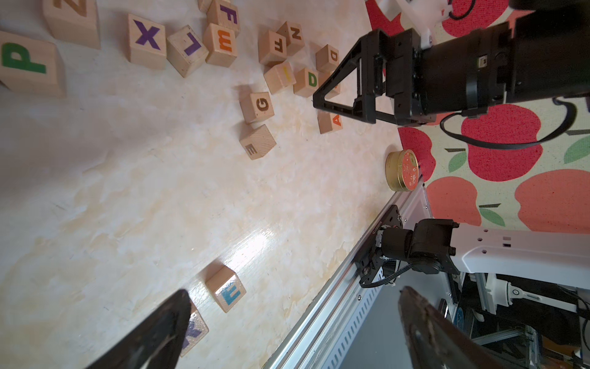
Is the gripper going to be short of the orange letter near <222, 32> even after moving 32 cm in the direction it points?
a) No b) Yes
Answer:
a
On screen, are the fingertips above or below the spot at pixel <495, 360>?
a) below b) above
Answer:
b
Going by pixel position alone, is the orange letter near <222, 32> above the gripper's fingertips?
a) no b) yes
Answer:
b
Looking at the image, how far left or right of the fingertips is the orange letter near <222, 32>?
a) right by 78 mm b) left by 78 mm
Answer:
b
